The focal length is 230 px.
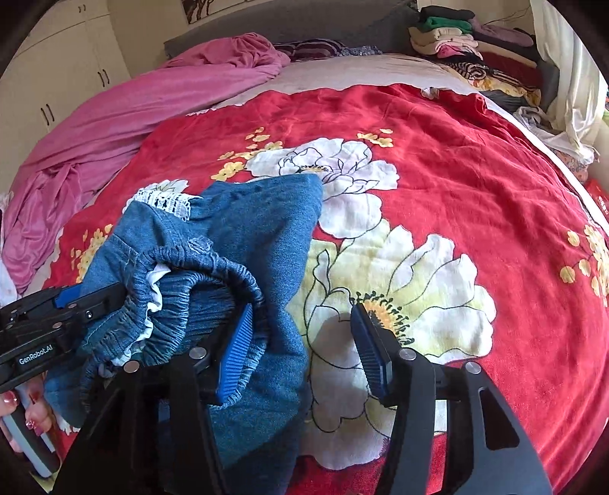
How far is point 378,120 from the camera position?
0.28m

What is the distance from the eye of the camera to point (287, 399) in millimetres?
89

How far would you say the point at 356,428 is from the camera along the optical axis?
0.08 meters

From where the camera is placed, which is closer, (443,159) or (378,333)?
(378,333)

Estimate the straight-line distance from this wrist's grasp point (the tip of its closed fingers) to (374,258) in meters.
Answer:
0.06

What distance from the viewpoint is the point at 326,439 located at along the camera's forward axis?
80 millimetres

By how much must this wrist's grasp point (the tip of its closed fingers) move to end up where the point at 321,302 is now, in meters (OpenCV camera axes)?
(0.010, -0.006, 0.003)

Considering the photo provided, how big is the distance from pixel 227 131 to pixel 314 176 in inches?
11.12

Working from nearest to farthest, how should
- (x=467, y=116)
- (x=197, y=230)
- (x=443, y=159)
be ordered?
1. (x=197, y=230)
2. (x=443, y=159)
3. (x=467, y=116)

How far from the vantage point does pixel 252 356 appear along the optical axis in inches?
3.99

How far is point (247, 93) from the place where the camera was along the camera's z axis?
25.11 inches

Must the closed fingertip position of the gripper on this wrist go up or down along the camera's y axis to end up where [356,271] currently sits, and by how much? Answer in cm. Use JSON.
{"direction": "up", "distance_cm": 2.4}

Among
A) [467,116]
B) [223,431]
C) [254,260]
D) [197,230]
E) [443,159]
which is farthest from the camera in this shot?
[467,116]

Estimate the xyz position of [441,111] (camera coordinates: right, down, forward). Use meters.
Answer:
(0.229, -0.229, 0.284)

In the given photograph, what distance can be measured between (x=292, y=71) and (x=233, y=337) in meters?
1.15

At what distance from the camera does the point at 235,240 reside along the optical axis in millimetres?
139

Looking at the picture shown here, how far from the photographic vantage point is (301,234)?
130mm

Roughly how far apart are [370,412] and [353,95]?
0.45 meters

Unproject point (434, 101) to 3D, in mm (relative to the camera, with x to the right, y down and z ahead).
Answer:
(251, -282, 324)

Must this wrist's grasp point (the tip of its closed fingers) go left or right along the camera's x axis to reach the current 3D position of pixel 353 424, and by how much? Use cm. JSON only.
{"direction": "right", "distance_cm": 2.2}

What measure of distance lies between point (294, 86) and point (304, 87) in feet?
0.19

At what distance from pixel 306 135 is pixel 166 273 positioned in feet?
0.78

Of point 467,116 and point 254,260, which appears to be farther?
point 467,116

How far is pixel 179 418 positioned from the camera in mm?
43

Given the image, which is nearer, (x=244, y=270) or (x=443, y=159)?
(x=244, y=270)

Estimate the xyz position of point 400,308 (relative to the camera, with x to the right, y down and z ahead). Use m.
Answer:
(0.056, 0.033, 0.121)

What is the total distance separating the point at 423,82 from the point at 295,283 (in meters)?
0.75
